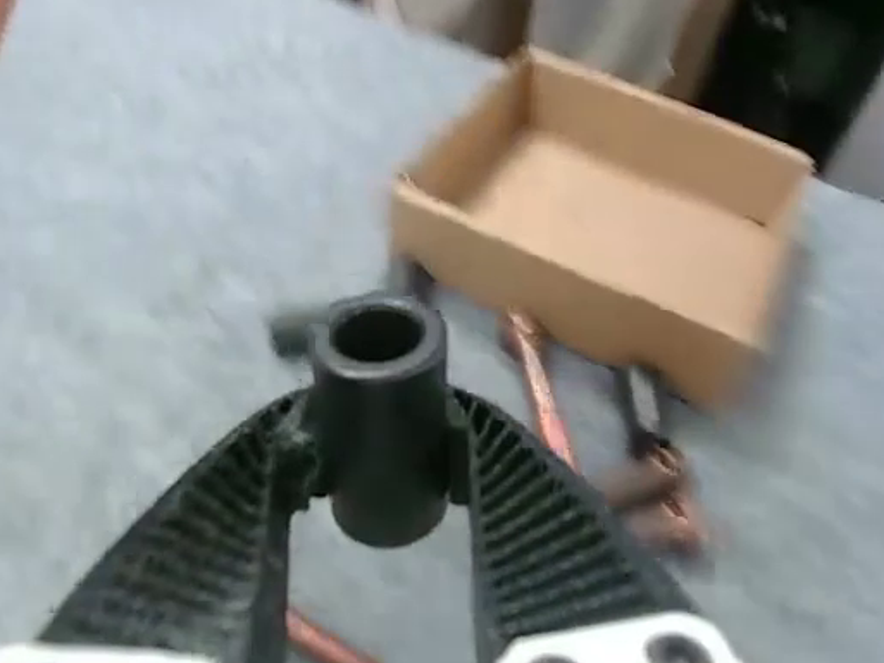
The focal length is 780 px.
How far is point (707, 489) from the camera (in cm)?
27.8
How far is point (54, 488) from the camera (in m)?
0.260
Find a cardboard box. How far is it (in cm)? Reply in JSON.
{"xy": [595, 205], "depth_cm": 38.9}
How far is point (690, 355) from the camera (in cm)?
29.5
